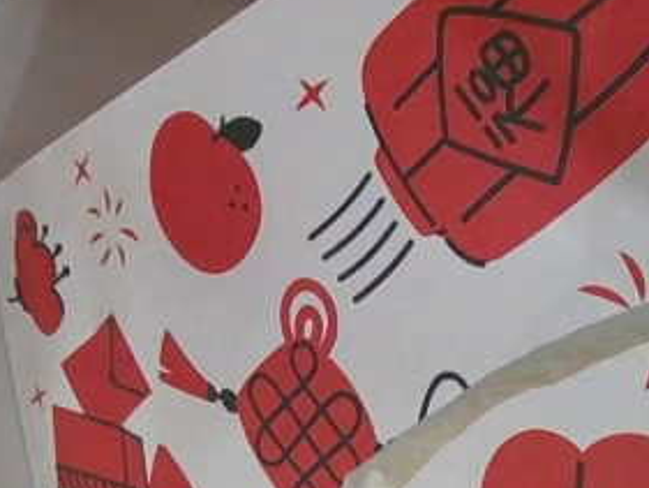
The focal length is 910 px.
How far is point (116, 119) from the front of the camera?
0.223 metres

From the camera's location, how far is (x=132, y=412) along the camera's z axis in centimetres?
23.1

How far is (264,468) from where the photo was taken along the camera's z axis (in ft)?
0.652

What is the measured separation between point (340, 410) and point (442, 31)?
0.076 m

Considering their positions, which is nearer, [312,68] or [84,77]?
[312,68]

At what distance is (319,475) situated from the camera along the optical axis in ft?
0.615

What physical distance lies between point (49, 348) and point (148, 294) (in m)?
0.054

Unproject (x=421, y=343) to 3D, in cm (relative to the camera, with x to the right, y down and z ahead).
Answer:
(1.8, 1.9, 17.0)

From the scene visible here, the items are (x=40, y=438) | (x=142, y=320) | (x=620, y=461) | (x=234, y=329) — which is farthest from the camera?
(x=40, y=438)

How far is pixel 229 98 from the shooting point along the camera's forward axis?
0.190 m

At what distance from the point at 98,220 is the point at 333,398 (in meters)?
0.086

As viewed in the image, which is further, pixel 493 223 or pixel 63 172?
pixel 63 172

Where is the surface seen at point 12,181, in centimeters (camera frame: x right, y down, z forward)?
(-9.2, -1.8, 26.7)

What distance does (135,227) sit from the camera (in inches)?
8.75

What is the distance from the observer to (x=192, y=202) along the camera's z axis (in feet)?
0.675

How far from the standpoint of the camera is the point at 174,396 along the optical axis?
0.714 feet

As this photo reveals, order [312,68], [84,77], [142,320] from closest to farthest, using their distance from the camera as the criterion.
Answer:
1. [312,68]
2. [142,320]
3. [84,77]

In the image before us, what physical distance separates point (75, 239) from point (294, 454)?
3.56 inches

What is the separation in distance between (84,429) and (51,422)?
1.8cm

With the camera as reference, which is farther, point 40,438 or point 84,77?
point 84,77

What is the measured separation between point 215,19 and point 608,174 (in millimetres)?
255

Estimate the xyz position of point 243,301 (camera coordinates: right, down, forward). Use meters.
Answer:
(-0.018, 0.013, 0.198)

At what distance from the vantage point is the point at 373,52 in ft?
0.553
